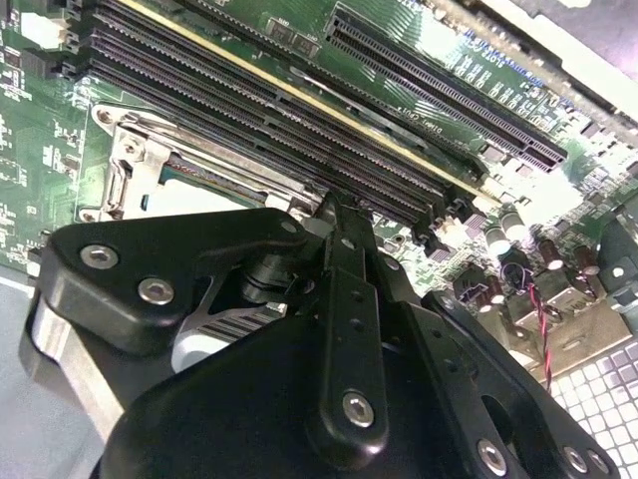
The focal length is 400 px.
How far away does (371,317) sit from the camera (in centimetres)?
8.6

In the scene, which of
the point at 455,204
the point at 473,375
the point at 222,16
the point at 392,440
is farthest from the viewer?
the point at 455,204

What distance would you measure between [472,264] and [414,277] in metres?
0.027

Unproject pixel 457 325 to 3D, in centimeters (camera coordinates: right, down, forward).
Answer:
(3.9, 2.4, 11.0)

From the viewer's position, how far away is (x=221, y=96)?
135 millimetres

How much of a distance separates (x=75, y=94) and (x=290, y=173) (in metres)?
0.083

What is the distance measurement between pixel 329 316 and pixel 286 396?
1.9 centimetres

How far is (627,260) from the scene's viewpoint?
0.523 ft

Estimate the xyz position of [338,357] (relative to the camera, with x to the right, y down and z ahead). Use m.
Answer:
(0.004, 0.021, 0.070)

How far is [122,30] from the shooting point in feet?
0.403

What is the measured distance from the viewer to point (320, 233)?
130mm

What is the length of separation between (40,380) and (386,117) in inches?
4.76

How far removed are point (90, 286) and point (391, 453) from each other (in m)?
0.057

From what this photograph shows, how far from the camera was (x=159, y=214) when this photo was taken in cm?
16.9

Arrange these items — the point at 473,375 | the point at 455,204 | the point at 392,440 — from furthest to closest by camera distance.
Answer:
the point at 455,204
the point at 473,375
the point at 392,440

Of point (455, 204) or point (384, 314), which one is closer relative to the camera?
point (384, 314)

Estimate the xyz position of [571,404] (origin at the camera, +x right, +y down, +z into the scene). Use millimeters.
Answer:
(107, 70, 164)

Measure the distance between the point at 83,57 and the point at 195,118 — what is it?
0.038 meters

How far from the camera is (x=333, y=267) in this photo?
9.9cm

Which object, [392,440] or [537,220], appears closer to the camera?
[392,440]

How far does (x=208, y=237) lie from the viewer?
9.1 centimetres

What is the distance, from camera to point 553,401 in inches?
3.53

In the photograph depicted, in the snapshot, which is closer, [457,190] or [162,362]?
[162,362]
